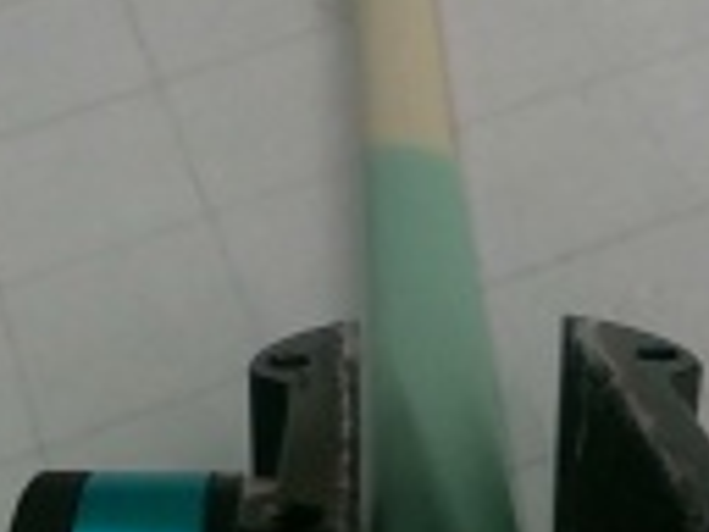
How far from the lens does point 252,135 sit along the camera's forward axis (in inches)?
5.33

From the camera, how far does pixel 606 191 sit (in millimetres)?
129

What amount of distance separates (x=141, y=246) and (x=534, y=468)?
5.1cm

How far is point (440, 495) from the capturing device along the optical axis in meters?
0.094

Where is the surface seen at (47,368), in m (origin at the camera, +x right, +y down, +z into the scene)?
(-0.031, 0.011, 0.121)

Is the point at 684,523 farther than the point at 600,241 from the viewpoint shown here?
No

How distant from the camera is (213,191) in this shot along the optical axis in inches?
5.19

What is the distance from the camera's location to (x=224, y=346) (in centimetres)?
12.2

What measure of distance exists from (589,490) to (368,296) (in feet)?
0.104

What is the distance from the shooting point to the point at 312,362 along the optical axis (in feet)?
0.289

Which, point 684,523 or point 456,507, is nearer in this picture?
point 684,523

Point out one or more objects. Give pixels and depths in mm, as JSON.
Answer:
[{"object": "green handle", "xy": [440, 446], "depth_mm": 96}]

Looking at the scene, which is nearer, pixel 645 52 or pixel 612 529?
pixel 612 529

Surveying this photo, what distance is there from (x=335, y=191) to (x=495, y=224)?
0.018 m

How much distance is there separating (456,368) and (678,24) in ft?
0.201

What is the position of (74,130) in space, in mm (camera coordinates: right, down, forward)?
(-32, -15, 137)

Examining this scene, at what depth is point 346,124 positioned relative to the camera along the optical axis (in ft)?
0.445

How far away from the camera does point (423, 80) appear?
0.444ft
